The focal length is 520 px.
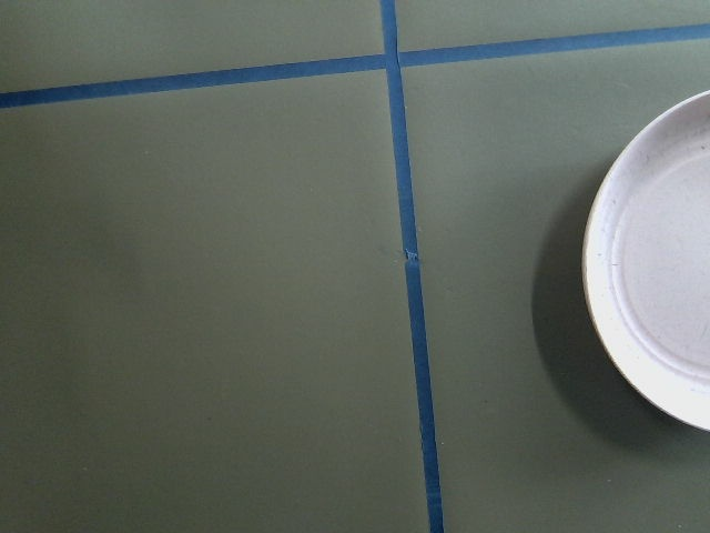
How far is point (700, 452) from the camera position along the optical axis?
14.11 inches

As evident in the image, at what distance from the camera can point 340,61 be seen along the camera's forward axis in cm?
35.0

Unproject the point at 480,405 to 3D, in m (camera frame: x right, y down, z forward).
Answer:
(0.087, 0.094, 0.357)

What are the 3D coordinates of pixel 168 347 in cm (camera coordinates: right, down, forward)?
(-12.9, 5.3, 35.5)

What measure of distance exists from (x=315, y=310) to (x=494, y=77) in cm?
20.0

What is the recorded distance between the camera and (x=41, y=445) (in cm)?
35.7

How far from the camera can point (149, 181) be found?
0.35 metres

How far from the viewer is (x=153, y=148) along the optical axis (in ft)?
1.15

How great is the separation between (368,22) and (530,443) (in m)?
0.31

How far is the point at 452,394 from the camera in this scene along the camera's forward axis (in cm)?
35.6

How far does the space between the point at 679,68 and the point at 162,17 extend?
35.4 centimetres

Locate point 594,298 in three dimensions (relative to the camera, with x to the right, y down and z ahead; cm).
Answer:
(15.4, 1.8, 33.3)

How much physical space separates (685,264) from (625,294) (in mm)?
47

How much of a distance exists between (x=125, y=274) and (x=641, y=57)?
0.38 metres

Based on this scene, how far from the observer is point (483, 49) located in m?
0.35

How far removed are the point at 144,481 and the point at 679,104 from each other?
43.3 centimetres

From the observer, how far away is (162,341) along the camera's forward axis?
0.35 meters

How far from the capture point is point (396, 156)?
35.2 centimetres
